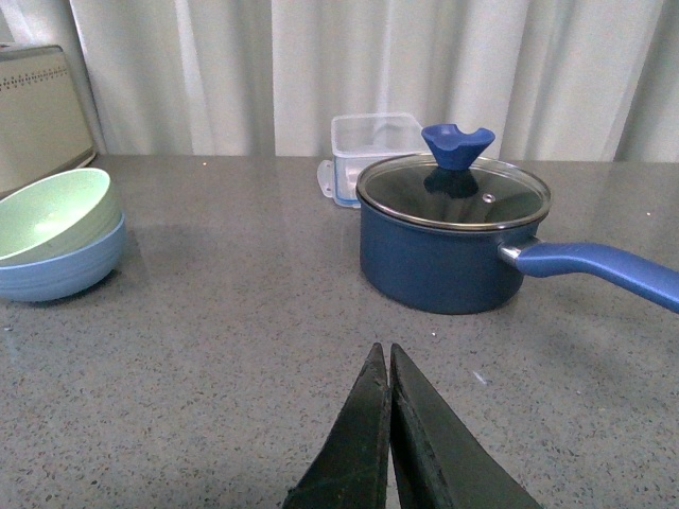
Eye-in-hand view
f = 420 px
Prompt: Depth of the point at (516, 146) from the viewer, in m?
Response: around 0.744 m

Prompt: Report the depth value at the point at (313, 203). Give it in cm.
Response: around 56.5 cm

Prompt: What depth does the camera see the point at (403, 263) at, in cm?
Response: around 34.7 cm

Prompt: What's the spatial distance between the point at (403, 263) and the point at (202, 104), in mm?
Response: around 520 mm

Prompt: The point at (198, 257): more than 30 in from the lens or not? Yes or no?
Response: no

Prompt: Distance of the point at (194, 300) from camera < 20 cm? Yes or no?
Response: no

